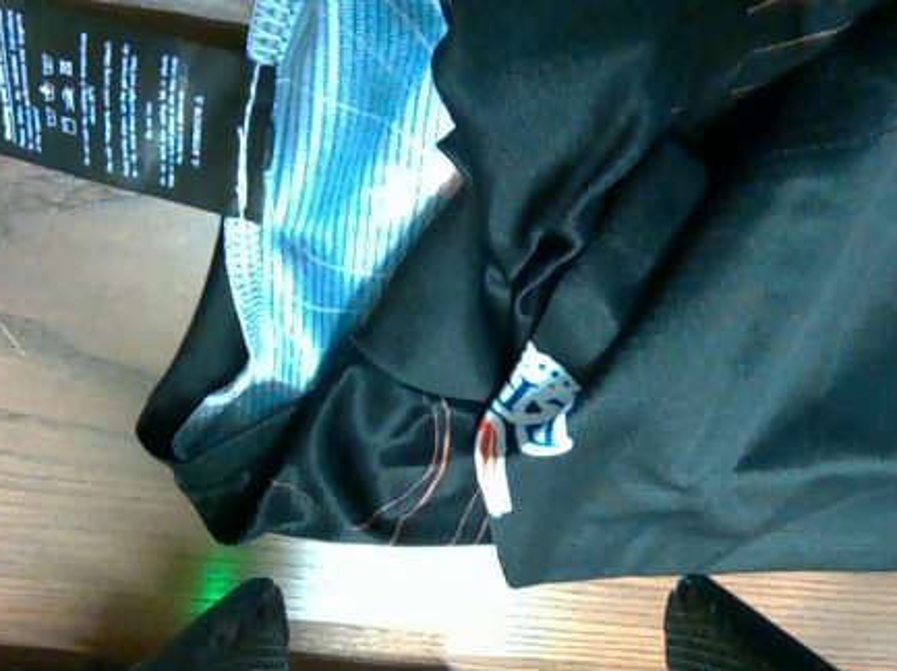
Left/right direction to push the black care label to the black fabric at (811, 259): right.
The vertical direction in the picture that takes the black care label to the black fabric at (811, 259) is down.
